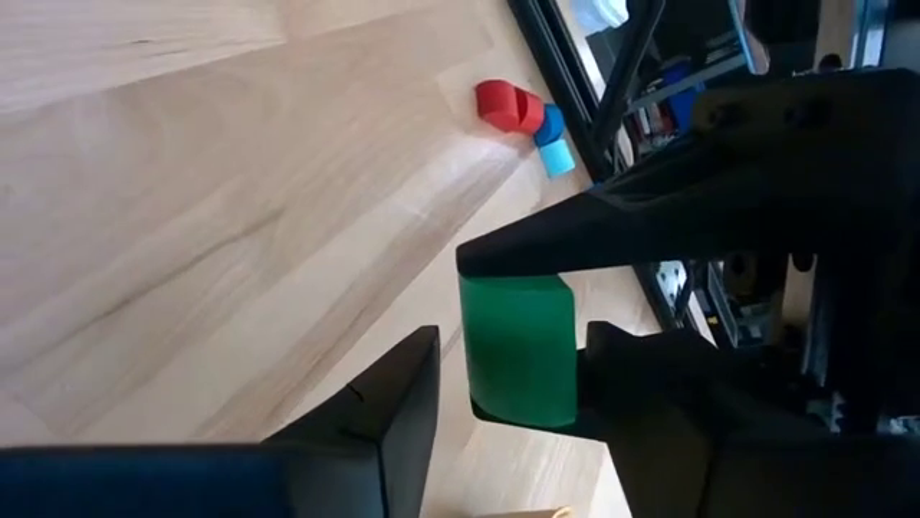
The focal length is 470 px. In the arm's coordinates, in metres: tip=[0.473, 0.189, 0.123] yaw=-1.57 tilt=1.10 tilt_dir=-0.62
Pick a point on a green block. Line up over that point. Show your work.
Green block: at (519, 310)
Where the gripper would land: (508, 339)
Gap right in the image ≈ -0.007 m, after correcting for the viewing angle (in raw pixels, the point is right of the landing spot)
Gap up in the image ≈ 0.004 m
Image right, in the arm's axes = (cos(yaw), sin(yaw)) = (cos(-1.57), sin(-1.57)) = (0.001, -1.000)
Image up, in the arm's axes = (-sin(yaw), cos(yaw)) = (1.000, 0.001)
Move = gap right × image right + gap up × image up = -0.007 × (0.001, -1.000) + 0.004 × (1.000, 0.001) = (0.004, 0.007) m
Target = tip + move = (0.473, 0.189) + (0.004, 0.007) = (0.477, 0.196) m
Distance to move = √(0.004² + 0.007²) = 0.008 m
Lined up to begin with (within 0.02 m)? 0.008 < 0.02, so yes
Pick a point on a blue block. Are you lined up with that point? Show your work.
Blue block: at (551, 130)
Where the gripper would land: (508, 339)
Gap right in the image ≈ 0.205 m
Gap up in the image ≈ 0.255 m
Image right, in the arm's axes = (cos(yaw), sin(yaw)) = (cos(-1.57), sin(-1.57)) = (0.001, -1.000)
Image up, in the arm's axes = (-sin(yaw), cos(yaw)) = (1.000, 0.001)
Move = gap right × image right + gap up × image up = 0.205 × (0.001, -1.000) + 0.255 × (1.000, 0.001) = (0.255, -0.205) m
Target = tip + move = (0.473, 0.189) + (0.255, -0.205) = (0.728, -0.016) m
Distance to move = √(0.255² + (-0.205)²) = 0.327 m
Lined up (within 0.02 m)? 0.327 ≥ 0.02, so no
